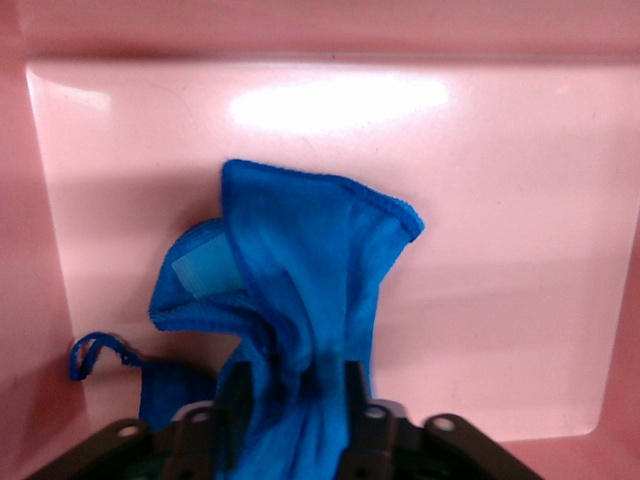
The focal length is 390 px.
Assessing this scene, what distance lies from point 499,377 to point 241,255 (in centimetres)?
16.6

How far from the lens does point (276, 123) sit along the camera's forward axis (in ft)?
0.583

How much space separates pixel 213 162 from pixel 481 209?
0.135 m

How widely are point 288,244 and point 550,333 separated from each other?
0.535 feet

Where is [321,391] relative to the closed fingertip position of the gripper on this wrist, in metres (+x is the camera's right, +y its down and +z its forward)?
(0.010, 0.007, 0.009)

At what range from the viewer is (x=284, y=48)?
0.532ft

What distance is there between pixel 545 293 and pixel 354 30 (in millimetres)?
170

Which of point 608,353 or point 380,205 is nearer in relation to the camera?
point 380,205

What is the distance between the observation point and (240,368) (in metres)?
0.153

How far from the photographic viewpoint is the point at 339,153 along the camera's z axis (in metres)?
0.184

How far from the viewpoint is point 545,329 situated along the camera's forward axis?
21.9 centimetres

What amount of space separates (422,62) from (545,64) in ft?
0.194

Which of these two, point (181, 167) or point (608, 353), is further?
point (608, 353)

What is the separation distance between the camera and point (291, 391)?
17.0 cm

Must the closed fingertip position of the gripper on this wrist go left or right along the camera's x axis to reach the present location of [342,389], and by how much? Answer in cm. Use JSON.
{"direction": "right", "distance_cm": 2.0}

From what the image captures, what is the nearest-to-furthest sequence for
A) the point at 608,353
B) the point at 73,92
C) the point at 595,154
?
1. the point at 73,92
2. the point at 595,154
3. the point at 608,353

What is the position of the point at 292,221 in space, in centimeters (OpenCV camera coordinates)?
(-1.3, -0.9, 16.9)

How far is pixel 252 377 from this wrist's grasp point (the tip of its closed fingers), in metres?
0.020

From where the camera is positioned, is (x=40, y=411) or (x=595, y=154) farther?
(x=595, y=154)

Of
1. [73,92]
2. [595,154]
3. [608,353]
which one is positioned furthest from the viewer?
[608,353]

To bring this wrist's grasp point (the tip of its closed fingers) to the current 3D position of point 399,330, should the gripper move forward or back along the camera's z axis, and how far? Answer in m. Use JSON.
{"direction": "forward", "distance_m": 0.047}

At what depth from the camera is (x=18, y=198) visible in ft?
0.530

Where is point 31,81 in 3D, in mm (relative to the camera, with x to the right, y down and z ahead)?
(-124, -68, 164)

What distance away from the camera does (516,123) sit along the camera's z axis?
188 mm

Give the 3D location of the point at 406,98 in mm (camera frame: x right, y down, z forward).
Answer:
(39, -67, 180)

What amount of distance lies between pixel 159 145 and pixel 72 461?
0.417 feet

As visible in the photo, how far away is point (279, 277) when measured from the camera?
0.170 meters
